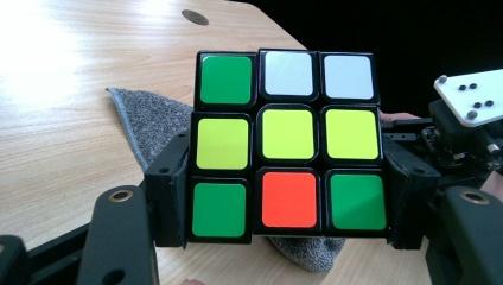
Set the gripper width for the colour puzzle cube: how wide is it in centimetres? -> Approx. 6.3 cm.
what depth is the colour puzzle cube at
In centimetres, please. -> Approx. 8.1 cm.
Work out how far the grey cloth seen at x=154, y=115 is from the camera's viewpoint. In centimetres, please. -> Approx. 23.9 cm.
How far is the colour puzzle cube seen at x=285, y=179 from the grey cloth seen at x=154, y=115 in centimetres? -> Approx. 19.0 cm.
